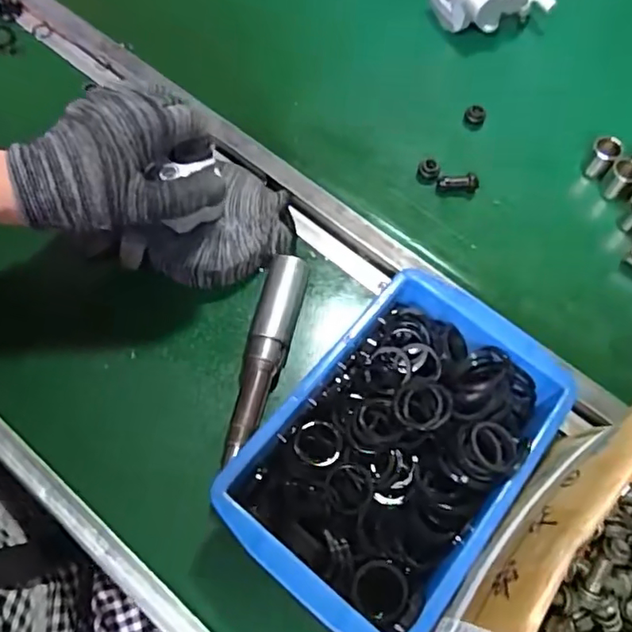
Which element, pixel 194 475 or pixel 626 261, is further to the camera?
pixel 626 261

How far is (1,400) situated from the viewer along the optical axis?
15.14 inches

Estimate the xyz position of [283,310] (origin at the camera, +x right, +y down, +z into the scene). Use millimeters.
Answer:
(-23, -4, 398)

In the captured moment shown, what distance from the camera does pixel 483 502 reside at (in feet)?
1.061

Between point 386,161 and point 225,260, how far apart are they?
17.2cm

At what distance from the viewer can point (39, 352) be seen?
15.92 inches

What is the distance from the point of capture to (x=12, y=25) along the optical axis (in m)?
0.538

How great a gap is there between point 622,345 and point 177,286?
33.7cm

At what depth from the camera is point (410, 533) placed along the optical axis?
33.3cm

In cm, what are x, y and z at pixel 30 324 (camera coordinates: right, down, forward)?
(-21.1, 0.6, 41.6)

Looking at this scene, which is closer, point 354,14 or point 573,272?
point 573,272

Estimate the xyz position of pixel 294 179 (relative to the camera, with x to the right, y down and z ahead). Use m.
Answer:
(-0.017, -0.112, 0.464)

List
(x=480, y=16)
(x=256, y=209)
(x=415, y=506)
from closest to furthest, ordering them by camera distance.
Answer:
1. (x=415, y=506)
2. (x=256, y=209)
3. (x=480, y=16)

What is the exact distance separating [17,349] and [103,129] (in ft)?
0.580

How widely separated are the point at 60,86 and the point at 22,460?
1.166ft

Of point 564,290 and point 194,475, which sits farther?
point 564,290

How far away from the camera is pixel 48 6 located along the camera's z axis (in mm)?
546

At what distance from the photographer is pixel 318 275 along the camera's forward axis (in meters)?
0.446

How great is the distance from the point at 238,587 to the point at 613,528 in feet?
0.758

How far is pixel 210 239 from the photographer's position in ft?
1.373

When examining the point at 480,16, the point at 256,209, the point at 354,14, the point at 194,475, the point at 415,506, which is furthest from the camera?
the point at 354,14

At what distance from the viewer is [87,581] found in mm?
443

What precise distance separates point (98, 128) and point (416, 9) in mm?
687
